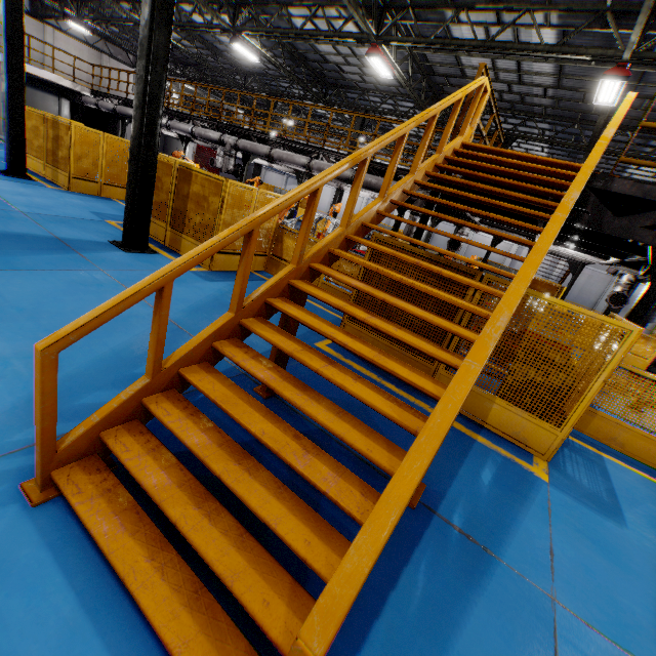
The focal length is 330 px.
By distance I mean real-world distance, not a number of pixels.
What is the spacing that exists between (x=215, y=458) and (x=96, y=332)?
3178 millimetres

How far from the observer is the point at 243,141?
13.6 metres

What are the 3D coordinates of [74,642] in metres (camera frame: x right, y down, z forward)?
(-1.36, 1.68, 1.75)

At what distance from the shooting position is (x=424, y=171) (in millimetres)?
5227

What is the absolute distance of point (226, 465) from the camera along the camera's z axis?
235cm

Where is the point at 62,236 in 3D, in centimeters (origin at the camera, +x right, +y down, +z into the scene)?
(-596, -206, 735)

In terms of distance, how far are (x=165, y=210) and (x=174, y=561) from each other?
911 cm

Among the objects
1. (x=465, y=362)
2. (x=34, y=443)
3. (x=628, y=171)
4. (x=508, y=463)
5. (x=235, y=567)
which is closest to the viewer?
(x=465, y=362)

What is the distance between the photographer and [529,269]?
224 cm

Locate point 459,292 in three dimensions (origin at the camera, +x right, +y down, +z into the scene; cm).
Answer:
(212, -57, 528)

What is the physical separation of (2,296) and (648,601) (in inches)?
325

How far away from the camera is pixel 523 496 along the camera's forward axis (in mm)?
4023

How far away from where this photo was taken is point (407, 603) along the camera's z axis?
2.46m

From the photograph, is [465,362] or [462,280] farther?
[462,280]

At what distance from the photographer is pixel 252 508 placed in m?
2.13

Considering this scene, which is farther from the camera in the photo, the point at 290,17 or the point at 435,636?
the point at 290,17

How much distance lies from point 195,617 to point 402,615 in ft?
4.80

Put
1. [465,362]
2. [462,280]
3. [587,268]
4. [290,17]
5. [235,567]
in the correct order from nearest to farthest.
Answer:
[465,362] < [235,567] < [462,280] < [290,17] < [587,268]

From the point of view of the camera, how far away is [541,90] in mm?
13539

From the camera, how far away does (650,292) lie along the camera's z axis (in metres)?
5.14

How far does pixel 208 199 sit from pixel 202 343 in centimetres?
633

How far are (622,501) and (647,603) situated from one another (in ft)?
5.95

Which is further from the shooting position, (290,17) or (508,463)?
(290,17)
